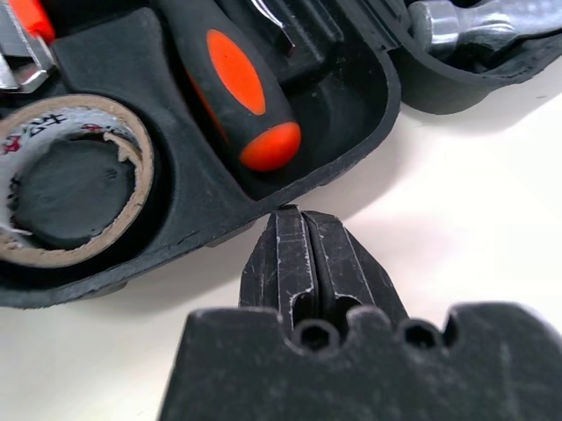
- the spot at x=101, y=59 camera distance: 12 cm
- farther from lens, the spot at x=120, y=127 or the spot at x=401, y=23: The spot at x=401, y=23
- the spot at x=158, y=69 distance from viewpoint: 12 cm
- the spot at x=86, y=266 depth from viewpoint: 10 cm
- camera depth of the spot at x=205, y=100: 11 cm
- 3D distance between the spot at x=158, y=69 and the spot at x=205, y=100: 2 cm
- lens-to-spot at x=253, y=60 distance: 12 cm
